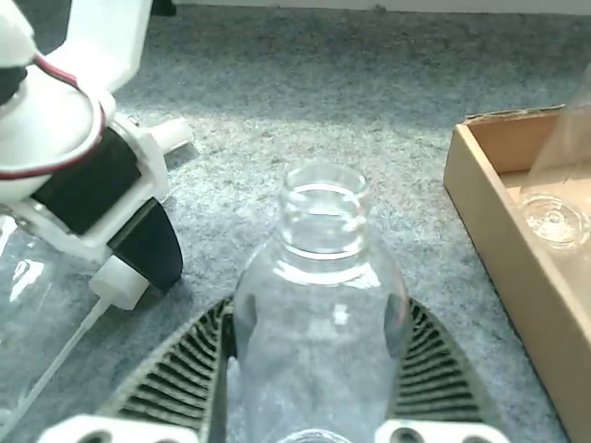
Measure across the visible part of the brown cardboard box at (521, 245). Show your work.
True size: about 14.0 cm
Endpoints: (494, 114), (555, 406)
Size in the image = sqrt((555 - 494)^2 + (406 - 114)^2) = 298 px
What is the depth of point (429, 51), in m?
0.334
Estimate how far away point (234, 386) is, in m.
0.165
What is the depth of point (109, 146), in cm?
13.3
